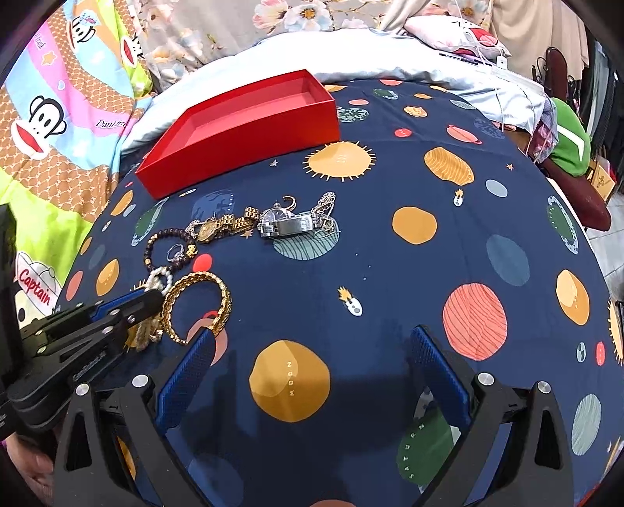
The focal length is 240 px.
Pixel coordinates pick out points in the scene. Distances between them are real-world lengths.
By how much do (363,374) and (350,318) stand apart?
0.034 metres

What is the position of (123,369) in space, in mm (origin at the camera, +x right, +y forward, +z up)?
(-157, 139, -88)

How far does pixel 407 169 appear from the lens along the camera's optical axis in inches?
7.84

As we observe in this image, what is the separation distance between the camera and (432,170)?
193 millimetres

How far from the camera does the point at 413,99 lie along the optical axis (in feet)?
0.981

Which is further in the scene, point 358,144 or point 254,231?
point 358,144

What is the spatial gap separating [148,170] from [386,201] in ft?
0.846

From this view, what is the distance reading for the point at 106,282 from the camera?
0.652ft

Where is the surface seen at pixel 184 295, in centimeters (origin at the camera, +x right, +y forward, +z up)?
(-10.0, 16.9, -2.6)

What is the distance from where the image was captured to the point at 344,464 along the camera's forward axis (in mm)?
91

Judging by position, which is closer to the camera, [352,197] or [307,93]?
[352,197]

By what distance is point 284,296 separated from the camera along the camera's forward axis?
0.154 meters

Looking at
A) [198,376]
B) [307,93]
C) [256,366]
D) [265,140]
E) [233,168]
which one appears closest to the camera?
[198,376]

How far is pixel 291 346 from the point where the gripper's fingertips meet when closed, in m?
0.019

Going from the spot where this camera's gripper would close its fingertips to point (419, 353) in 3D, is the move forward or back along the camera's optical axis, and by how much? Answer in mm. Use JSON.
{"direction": "back", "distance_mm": 29}

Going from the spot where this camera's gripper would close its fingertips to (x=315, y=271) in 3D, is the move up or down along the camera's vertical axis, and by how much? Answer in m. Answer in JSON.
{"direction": "up", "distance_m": 0.031}

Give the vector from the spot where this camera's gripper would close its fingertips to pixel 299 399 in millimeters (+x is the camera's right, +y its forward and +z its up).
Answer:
(-8, -14, -37)

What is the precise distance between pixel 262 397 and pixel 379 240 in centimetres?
12.6

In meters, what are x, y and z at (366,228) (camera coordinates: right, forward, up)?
(0.038, 0.171, 0.025)

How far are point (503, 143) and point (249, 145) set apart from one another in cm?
31.4

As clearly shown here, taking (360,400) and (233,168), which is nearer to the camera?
(360,400)

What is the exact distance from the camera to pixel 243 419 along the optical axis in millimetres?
113

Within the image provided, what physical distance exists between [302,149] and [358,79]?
0.950 ft

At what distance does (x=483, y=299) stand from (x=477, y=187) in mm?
112

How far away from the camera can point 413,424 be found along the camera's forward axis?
3.81 inches

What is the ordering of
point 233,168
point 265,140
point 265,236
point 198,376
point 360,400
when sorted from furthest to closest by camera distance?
point 233,168, point 265,140, point 265,236, point 360,400, point 198,376

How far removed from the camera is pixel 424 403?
0.332ft
